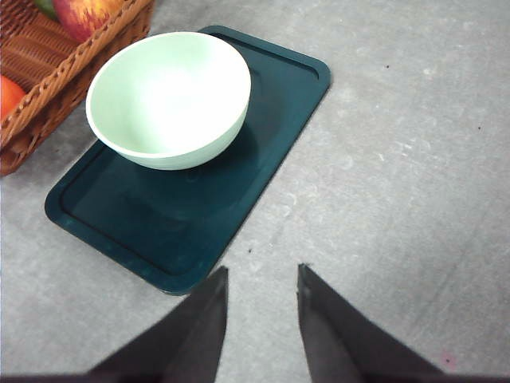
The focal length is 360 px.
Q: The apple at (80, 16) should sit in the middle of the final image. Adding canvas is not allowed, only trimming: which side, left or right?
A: Right.
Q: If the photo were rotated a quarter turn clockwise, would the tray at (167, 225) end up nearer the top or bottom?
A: Top.
